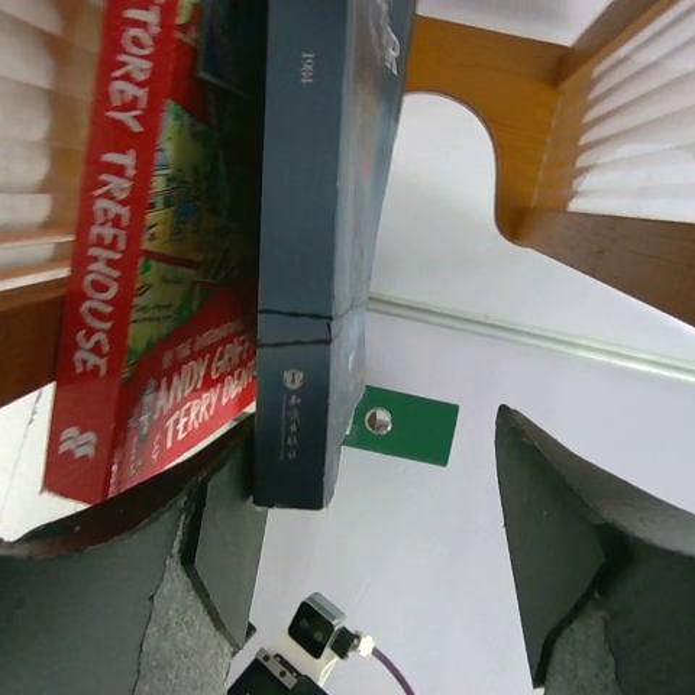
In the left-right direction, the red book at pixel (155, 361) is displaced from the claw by 5.1 cm left.
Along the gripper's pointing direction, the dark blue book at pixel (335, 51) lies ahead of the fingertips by 3.0 cm.
